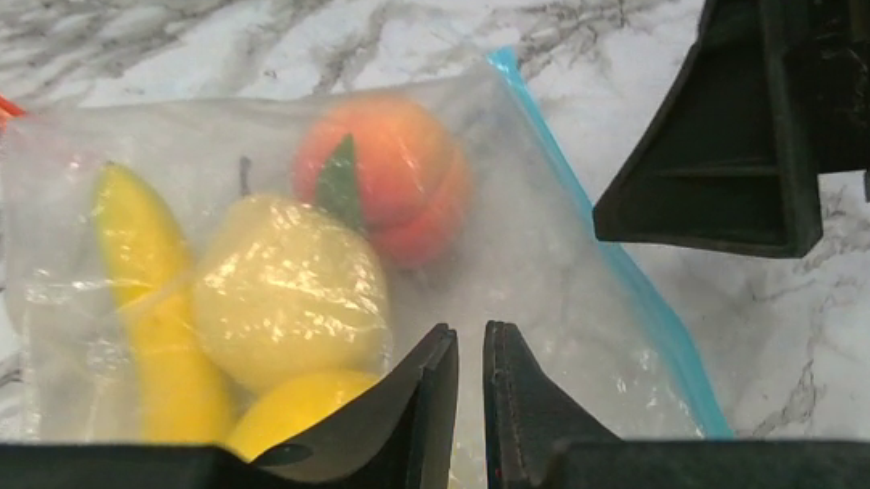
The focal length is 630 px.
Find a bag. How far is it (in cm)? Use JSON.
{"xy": [258, 253], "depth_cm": 21.8}
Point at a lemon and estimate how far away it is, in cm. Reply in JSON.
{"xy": [304, 401], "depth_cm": 19.8}
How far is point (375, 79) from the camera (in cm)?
38.6
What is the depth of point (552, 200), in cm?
34.7
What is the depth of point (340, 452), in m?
0.074
